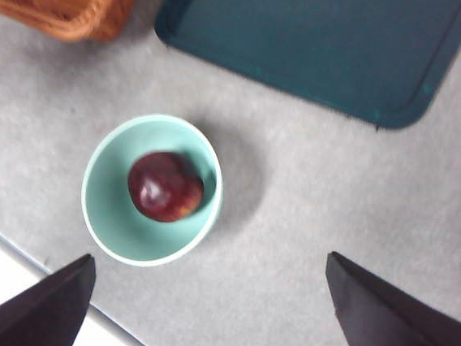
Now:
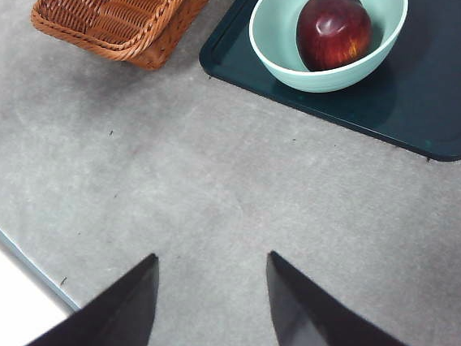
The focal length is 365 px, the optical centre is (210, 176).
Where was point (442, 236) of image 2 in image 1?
[387, 201]
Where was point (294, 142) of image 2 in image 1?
[253, 116]
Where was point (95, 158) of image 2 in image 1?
[60, 139]
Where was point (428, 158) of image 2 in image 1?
[377, 128]
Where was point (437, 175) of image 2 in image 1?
[384, 143]
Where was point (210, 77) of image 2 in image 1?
[167, 48]
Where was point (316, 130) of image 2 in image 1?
[274, 102]
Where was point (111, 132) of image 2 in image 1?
[73, 111]
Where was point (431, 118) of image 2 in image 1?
[380, 87]
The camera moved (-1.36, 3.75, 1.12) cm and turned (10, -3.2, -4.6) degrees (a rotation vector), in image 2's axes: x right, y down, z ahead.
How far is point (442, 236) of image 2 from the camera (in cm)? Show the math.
In image 1: (387, 201)
Lens distortion: small
With the camera's turn undone = (387, 201) rotated by (-10, 3.2, 4.6) degrees = (414, 284)
Parallax in y = 284 − 236 = 48 px
Pixels from centre = 284 − 176 = 108 px
Depth = (focal length × move down − pixels from centre × move ahead) ÷ parallax = (365 × 3.75 − 108 × 1.12) ÷ 48 = (1368.75 − 120.96) ÷ 48 = 1247.79 ÷ 48 = 26.0 cm
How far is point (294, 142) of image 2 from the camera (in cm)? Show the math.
In image 1: (253, 116)
Lens distortion: small
With the camera's turn undone = (253, 116) rotated by (-10, 3.2, 4.6) degrees = (275, 184)
Parallax in y = 184 − 142 = 42 px
Pixels from centre = 184 − 176 = 8 px
Depth = (focal length × move down − pixels from centre × move ahead) ÷ parallax = (365 × 3.75 − 8 × 1.12) ÷ 42 = (1368.75 − 8.96) ÷ 42 = 1359.79 ÷ 42 = 32.4 cm
